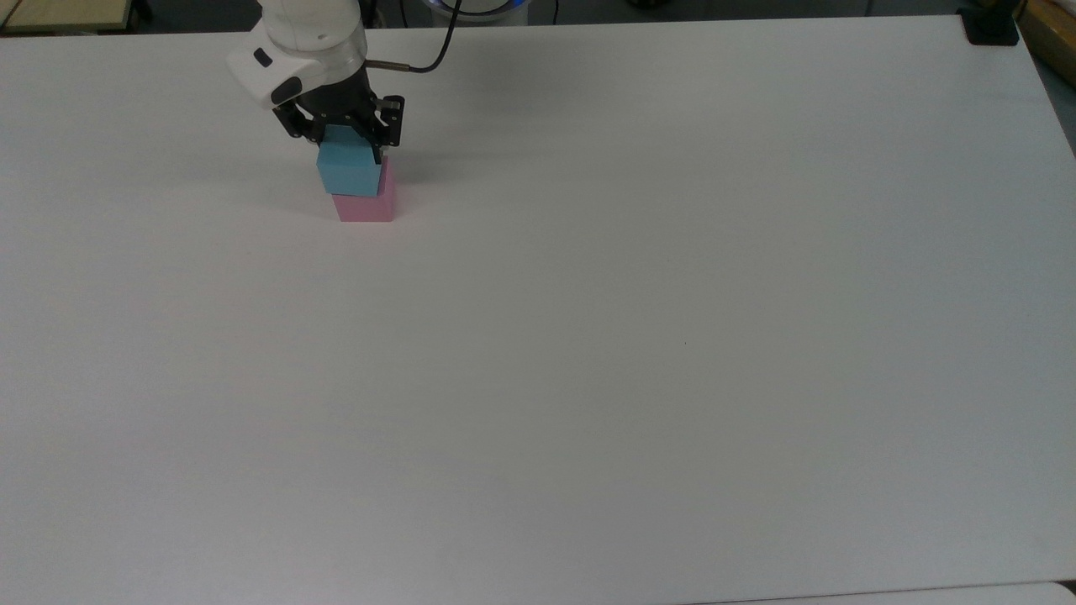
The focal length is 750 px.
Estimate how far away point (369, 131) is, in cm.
82.9
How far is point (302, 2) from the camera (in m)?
0.62
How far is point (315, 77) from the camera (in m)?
0.70
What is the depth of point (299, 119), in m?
0.84
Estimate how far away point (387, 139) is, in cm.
84.2
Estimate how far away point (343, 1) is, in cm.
65.0
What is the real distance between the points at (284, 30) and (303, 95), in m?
0.10
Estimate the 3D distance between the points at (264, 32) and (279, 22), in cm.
4.4
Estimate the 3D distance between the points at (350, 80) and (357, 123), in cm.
7.8
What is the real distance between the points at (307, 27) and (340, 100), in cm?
10.6
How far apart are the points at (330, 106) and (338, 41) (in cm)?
9.2
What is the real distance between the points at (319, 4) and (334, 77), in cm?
9.0
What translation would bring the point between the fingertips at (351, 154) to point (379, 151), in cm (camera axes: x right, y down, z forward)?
3.7, 0.1, -2.0
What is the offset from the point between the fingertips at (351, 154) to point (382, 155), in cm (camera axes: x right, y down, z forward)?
3.9, 0.4, -1.5
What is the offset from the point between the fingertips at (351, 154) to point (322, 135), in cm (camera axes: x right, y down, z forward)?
-2.7, -1.6, -2.9
